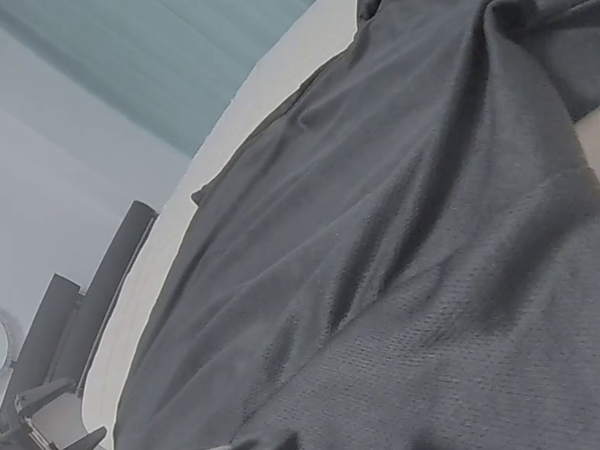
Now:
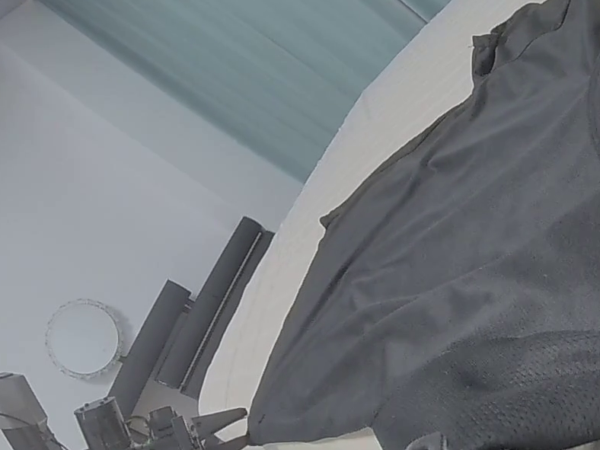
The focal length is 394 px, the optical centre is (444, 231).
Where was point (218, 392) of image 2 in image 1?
[96, 395]
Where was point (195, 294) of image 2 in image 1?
[85, 288]
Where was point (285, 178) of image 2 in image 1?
[176, 155]
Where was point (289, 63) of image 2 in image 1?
[182, 31]
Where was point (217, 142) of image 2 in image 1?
[105, 118]
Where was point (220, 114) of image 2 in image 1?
[109, 88]
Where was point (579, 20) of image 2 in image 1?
out of view
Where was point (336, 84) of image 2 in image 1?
[233, 54]
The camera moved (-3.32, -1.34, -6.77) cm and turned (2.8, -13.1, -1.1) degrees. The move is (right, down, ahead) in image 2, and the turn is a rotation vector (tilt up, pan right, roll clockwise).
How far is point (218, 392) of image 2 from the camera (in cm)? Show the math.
In image 1: (96, 395)
Lens distortion: too large to triangulate
Depth: about 75.1 cm
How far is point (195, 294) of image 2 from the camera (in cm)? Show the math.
In image 1: (85, 288)
Lens distortion: too large to triangulate
Depth: about 226.8 cm
